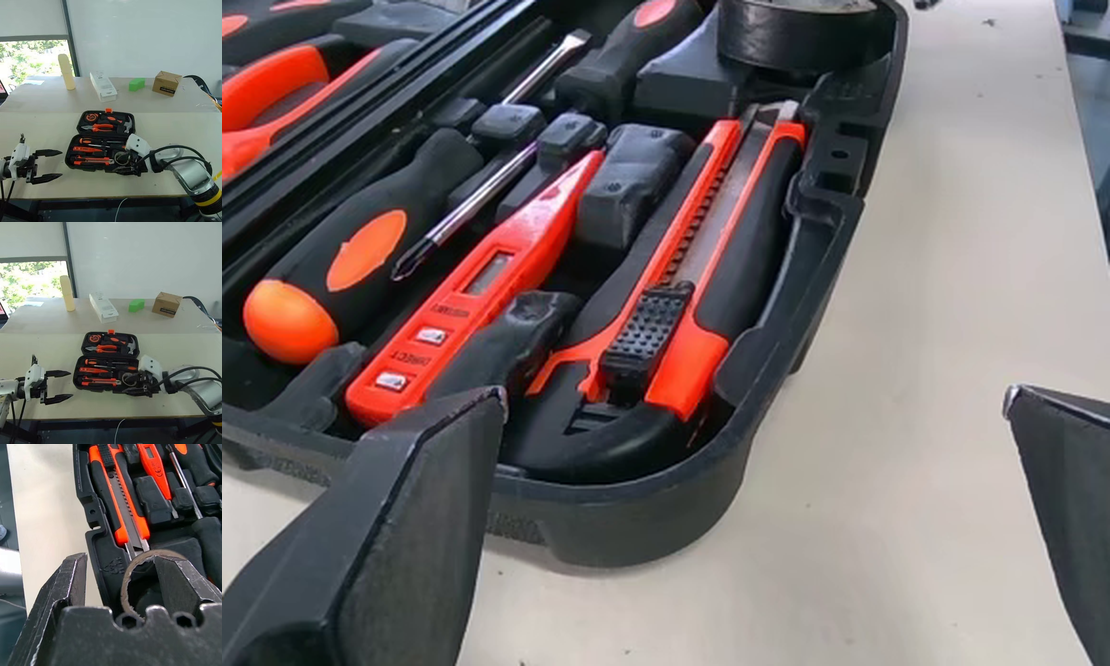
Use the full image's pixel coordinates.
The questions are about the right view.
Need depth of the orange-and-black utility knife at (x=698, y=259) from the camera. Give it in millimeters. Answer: 192 millimeters
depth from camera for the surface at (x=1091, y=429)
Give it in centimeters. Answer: 8.1 centimeters
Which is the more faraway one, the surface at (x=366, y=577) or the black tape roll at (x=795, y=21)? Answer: The black tape roll at (x=795, y=21)
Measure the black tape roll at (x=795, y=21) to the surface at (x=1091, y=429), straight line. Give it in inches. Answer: 7.5 inches
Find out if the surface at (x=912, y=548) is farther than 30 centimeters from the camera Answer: No
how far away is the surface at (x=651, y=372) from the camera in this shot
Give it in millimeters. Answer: 155 millimeters
